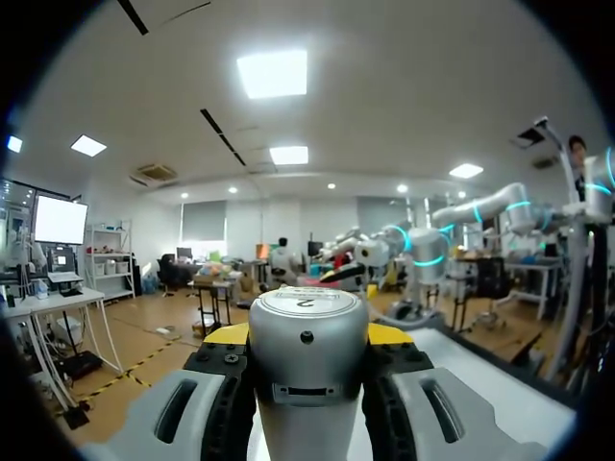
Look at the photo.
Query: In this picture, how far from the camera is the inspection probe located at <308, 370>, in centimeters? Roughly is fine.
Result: About 7 cm
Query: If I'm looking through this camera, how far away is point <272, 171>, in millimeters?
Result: About 3915 mm
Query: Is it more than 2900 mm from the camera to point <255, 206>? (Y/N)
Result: Y
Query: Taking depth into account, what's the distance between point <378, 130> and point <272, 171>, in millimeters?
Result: About 2272 mm
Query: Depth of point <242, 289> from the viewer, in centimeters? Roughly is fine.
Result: About 340 cm
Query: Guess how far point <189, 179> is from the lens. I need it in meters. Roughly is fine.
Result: About 3.75 m
